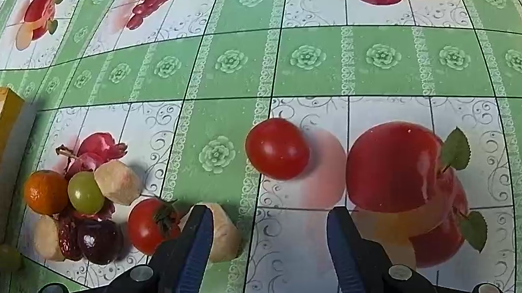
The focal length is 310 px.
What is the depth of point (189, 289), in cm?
7.8
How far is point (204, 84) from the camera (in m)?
0.208
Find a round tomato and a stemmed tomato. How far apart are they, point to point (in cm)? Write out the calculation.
Round tomato: at (278, 148), depth ≈ 14.9 cm
Stemmed tomato: at (153, 225), depth ≈ 13.8 cm
Difference across the image ≈ 7.0 cm
Depth difference = 14.9 − 13.8 = 1.1 cm
Straight-line distance = √(difference across the image² + depth difference²) = √(7.0² + 1.1²) = 7.1 cm
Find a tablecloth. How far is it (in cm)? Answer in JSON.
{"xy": [311, 57], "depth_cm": 19.7}
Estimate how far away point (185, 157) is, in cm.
18.6
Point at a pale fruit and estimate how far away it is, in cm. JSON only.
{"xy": [224, 230], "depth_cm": 14.2}
